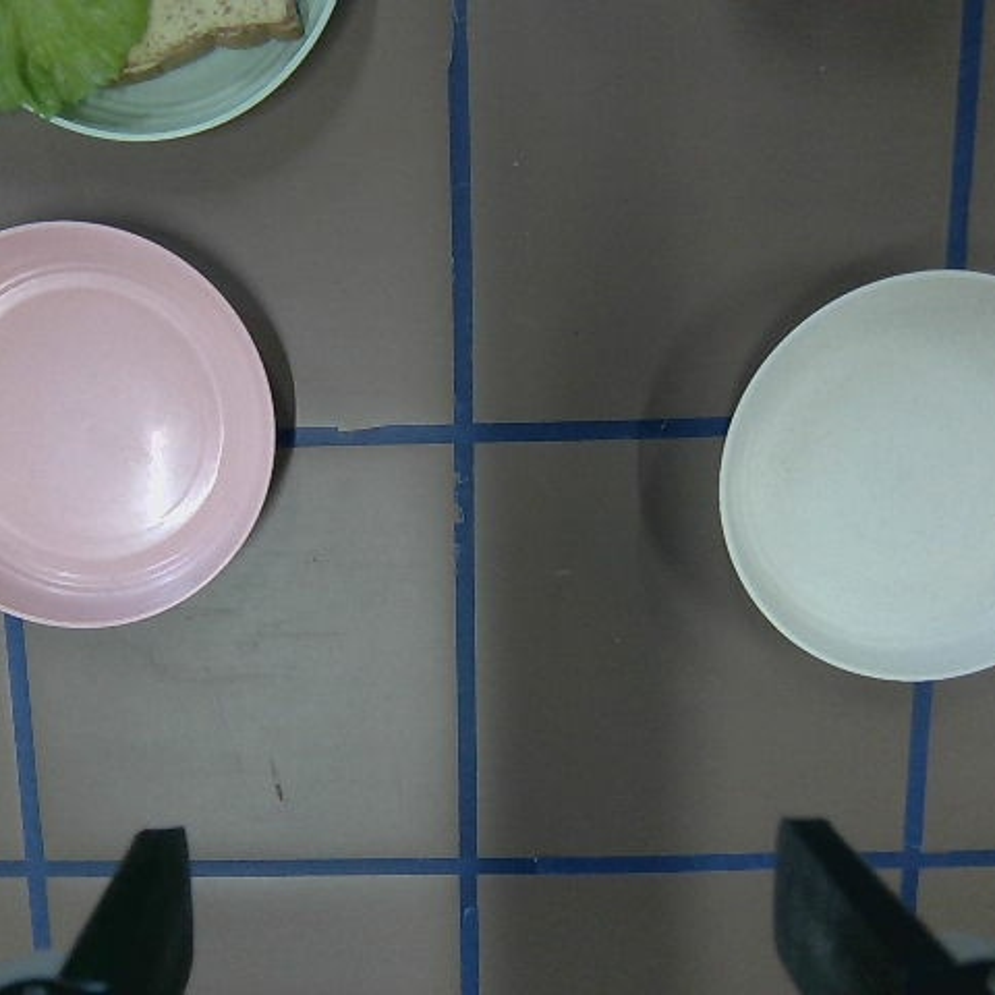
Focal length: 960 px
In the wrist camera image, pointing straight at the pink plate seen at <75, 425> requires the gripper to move up.
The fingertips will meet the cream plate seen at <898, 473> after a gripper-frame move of 0.232 meters to the right, 0.035 meters up and 0.326 meters forward.
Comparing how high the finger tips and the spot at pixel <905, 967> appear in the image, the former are higher.
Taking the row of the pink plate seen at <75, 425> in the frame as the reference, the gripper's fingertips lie below it.
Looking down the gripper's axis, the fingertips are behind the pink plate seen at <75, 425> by 0.340 meters.
